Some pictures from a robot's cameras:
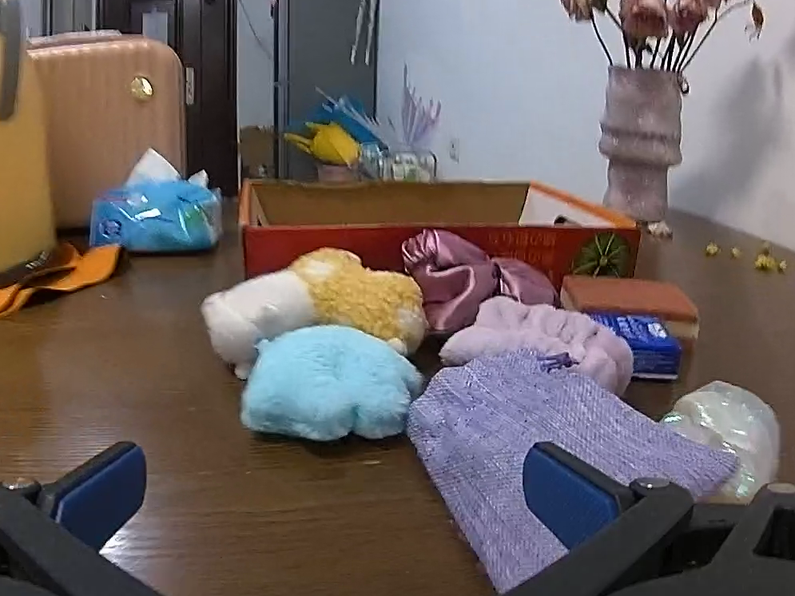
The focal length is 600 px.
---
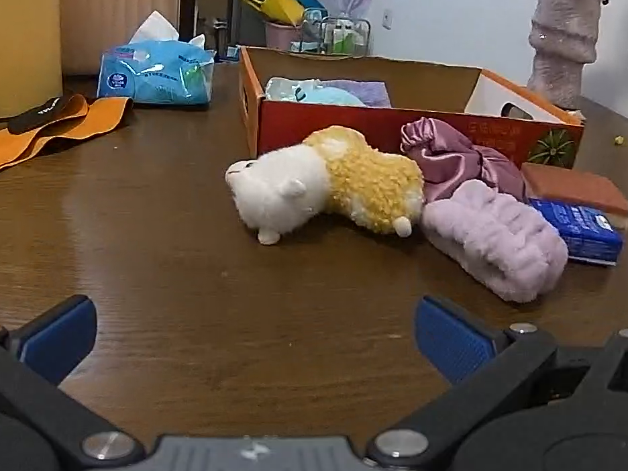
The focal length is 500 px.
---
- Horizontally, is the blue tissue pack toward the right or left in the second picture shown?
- Left.
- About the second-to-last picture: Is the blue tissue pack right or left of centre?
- Right.
